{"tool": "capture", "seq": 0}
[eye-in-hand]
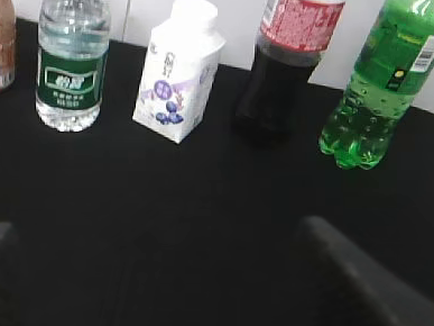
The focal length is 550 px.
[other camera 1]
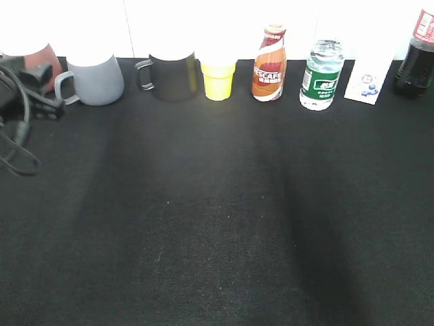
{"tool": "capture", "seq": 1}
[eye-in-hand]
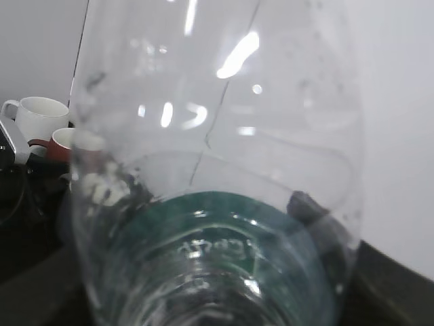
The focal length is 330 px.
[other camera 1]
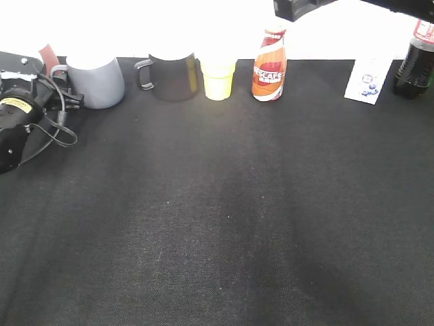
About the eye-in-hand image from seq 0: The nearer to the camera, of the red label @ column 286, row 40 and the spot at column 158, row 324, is the spot at column 158, row 324.
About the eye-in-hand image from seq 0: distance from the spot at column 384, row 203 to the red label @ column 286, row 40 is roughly seventeen centimetres
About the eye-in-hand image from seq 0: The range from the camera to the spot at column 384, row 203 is fifty-one centimetres.
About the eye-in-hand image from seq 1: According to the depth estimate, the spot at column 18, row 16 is fifty-seven centimetres from the camera.
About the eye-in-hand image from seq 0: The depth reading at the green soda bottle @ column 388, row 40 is forty-six centimetres.
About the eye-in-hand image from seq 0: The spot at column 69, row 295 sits thirty-five centimetres from the camera.
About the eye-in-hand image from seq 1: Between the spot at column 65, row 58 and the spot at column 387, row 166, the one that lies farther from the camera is the spot at column 65, row 58.
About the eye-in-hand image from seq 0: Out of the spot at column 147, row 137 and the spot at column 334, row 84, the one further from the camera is the spot at column 334, row 84.
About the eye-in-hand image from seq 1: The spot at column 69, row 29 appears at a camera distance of fifty-nine centimetres.
